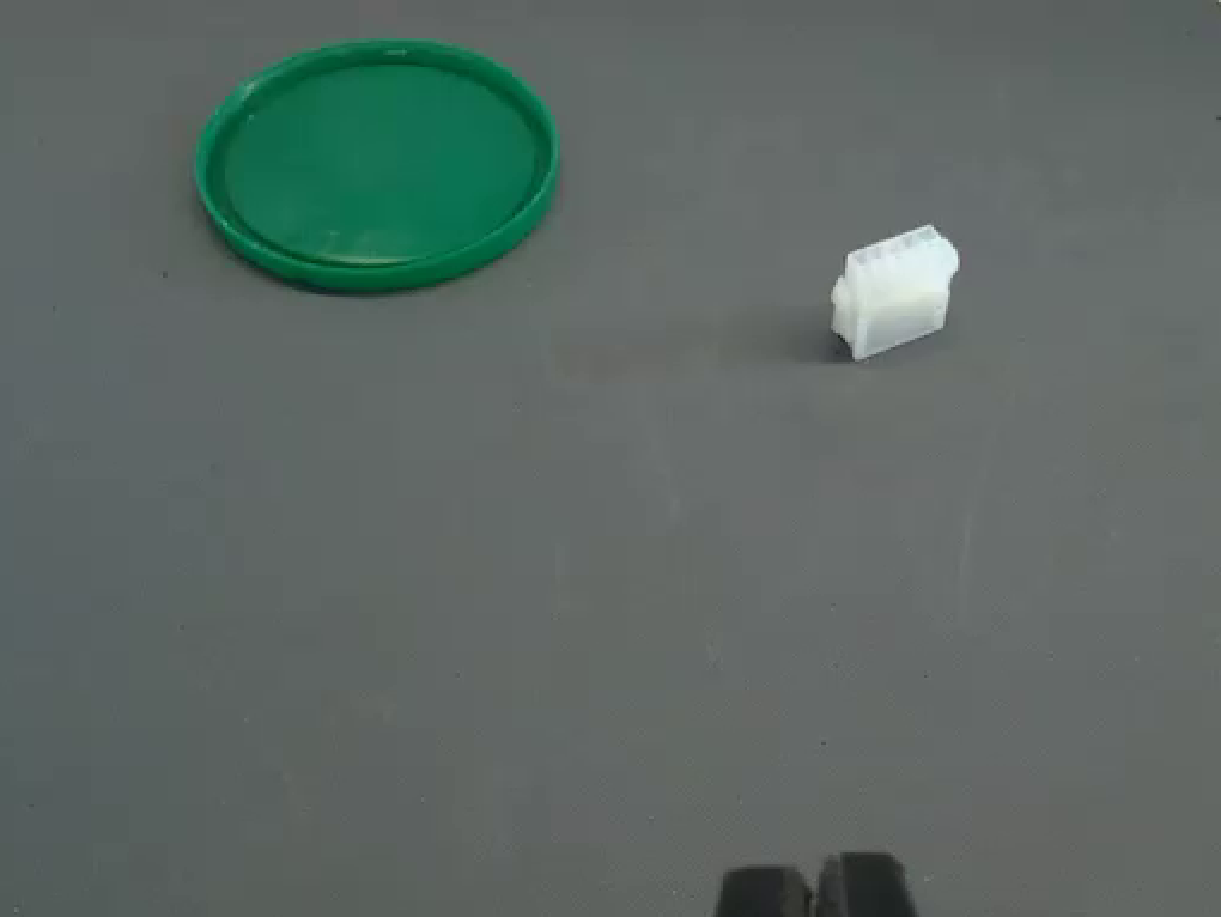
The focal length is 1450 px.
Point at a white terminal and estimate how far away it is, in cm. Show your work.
Pixel: (898, 295)
Edge pixels: (831, 315), (959, 267)
Apparent size = √((959 - 831)² + (315 - 267)²) = 137 px
Physical size ≈ 3.1 cm
Distance = focal length · physical size / apparent size = 1450 · 3.1 / 137 = 32.8 cm
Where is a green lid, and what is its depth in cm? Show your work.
Pixel: (374, 161)
Edge pixels: (195, 166), (559, 166)
Apparent size = 559 - 195 = 364 px
Physical size ≈ 8.7 cm
Distance = focal length · physical size / apparent size = 1450 · 8.7 / 364 = 34.7 cm
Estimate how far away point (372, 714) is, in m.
0.280
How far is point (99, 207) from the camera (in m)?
0.358
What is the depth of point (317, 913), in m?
0.257
